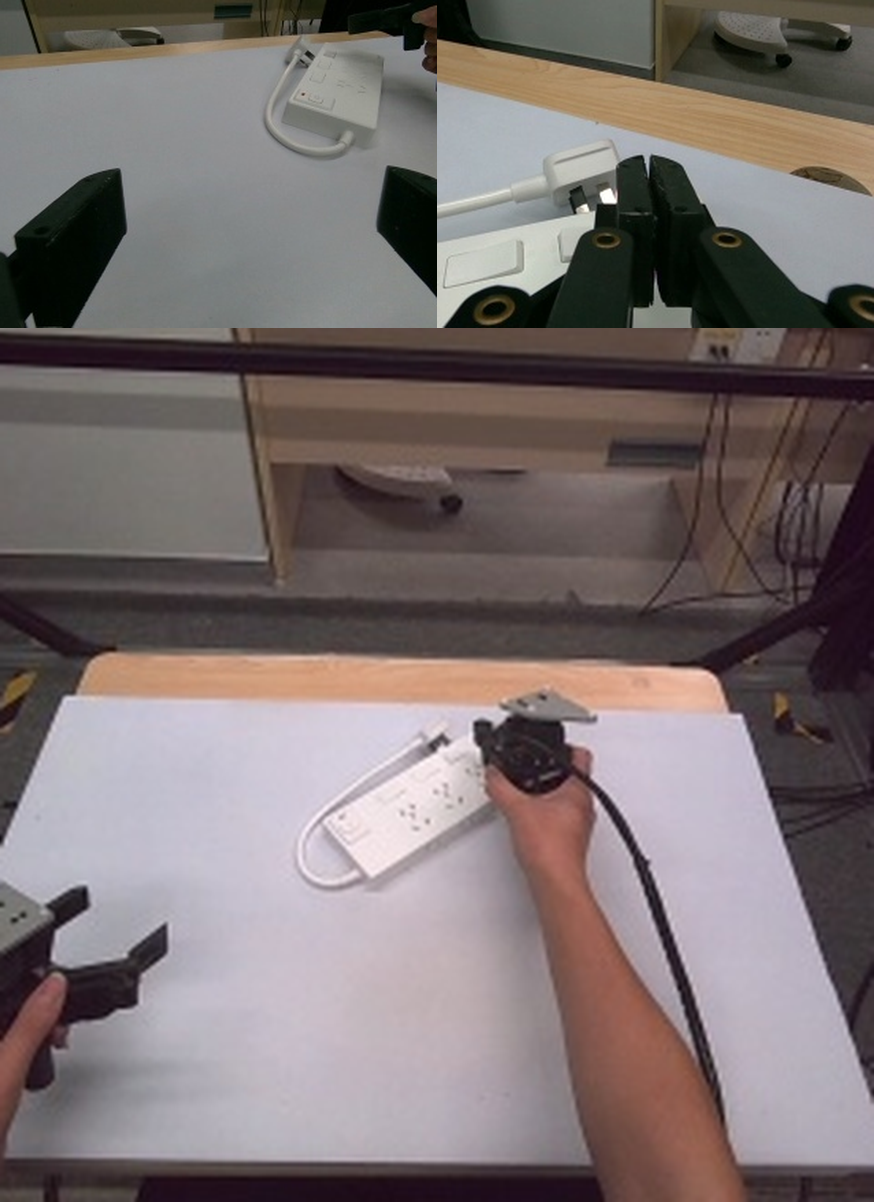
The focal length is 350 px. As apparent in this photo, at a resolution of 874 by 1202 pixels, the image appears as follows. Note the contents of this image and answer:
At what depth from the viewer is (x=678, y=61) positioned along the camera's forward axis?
1.635 metres

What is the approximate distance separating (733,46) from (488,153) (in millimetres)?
1702

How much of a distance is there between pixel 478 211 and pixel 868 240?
194 mm

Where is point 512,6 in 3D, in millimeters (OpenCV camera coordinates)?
(-617, -677, 1417)

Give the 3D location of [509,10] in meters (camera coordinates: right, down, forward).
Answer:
(-0.636, -0.670, 1.428)

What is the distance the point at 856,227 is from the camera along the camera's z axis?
17.5 centimetres

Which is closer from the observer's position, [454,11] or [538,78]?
[538,78]

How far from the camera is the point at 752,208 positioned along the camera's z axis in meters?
0.183

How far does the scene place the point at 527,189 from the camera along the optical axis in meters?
0.156

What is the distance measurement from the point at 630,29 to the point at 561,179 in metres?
1.296

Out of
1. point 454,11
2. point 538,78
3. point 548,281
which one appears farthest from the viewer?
point 454,11

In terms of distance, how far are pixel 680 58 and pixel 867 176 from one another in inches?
59.59

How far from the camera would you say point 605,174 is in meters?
0.159

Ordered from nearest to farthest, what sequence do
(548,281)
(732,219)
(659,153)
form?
(548,281), (732,219), (659,153)

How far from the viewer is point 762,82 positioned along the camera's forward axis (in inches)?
59.17

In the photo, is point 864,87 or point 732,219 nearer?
point 732,219

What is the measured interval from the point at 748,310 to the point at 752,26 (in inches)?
68.47

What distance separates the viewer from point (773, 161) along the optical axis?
242 millimetres

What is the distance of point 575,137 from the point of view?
22.1 centimetres

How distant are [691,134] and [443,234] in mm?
175

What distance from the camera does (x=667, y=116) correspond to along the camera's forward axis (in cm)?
27.6

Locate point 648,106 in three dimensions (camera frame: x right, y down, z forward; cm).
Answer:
(-0.7, -4.7, 28.6)
